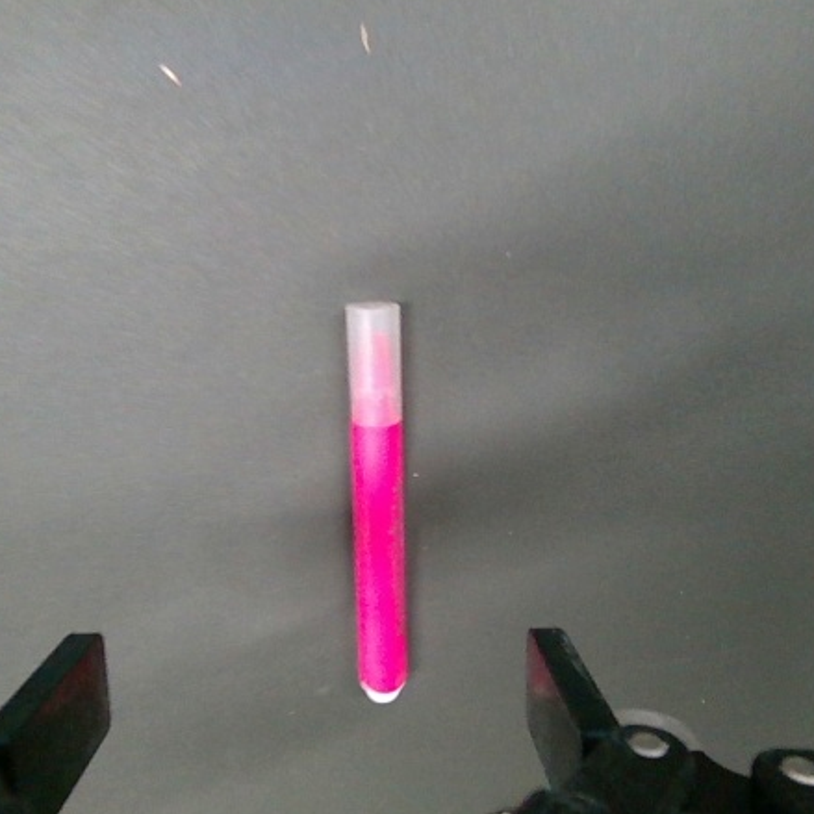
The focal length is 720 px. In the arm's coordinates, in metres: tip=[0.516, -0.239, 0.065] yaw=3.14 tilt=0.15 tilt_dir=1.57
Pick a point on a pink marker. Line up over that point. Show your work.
Pink marker: pixel (379, 547)
Where the gripper would land: (333, 540)
Gap right in the picture ≈ 0.015 m
Gap up in the picture ≈ 0.002 m
Picture right, in the arm's axes = (cos(yaw), sin(yaw)) = (cos(3.14), sin(3.14)) = (-1.000, 0.002)
Picture up, in the arm's axes = (-sin(yaw), cos(yaw)) = (-0.002, -1.000)
Move = gap right × picture right + gap up × picture up = 0.015 × (-1.000, 0.002) + 0.002 × (-0.002, -1.000) = (-0.015, -0.002) m
Target = tip + move = (0.516, -0.239) + (-0.015, -0.002) = (0.501, -0.241) m
Distance to move = √((-0.015)² + (-0.002)²) = 0.015 m
Lined up to begin with (within 0.02 m)? 0.015 < 0.02, so yes
